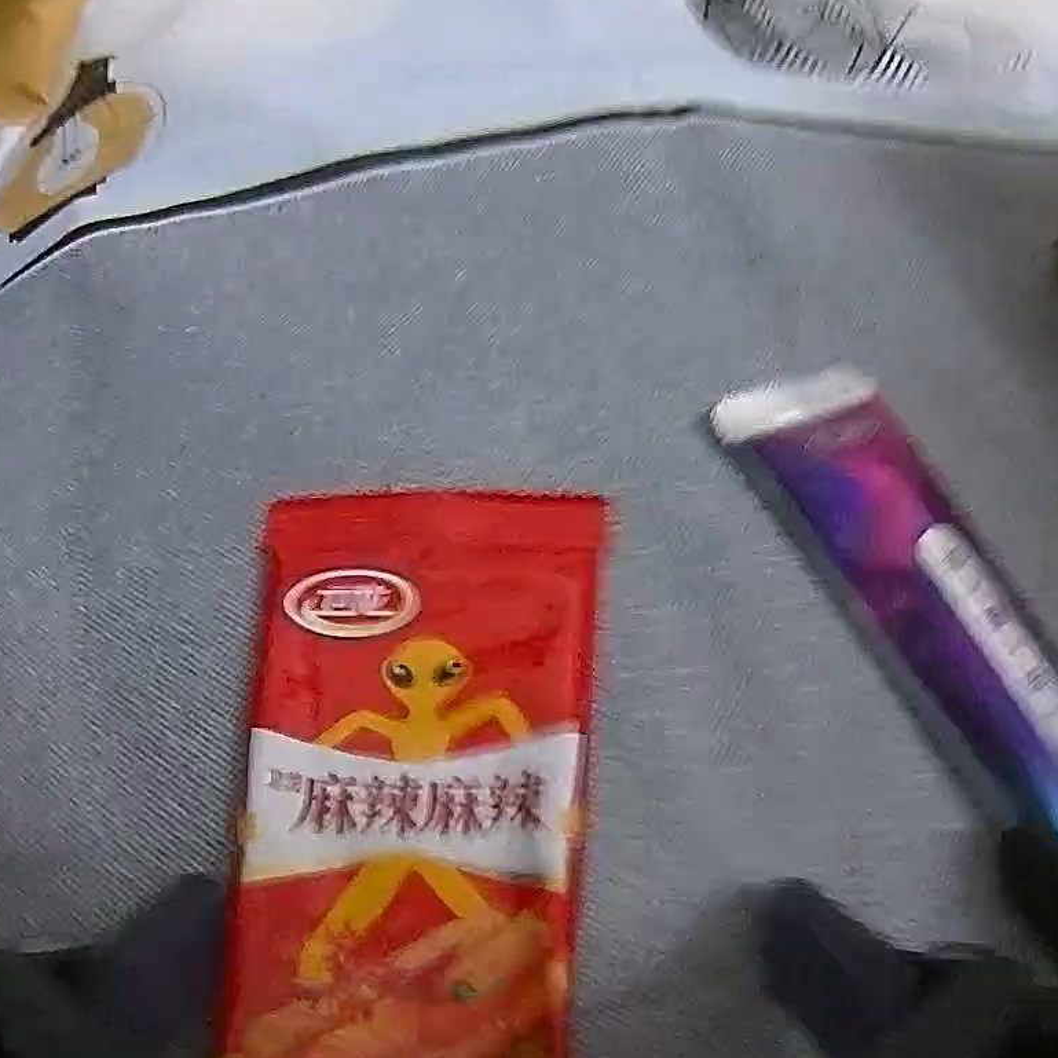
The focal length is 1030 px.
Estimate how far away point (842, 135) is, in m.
0.245
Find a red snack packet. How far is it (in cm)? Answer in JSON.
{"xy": [417, 819], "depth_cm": 15.7}
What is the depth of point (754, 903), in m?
0.151
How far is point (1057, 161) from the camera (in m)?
0.251
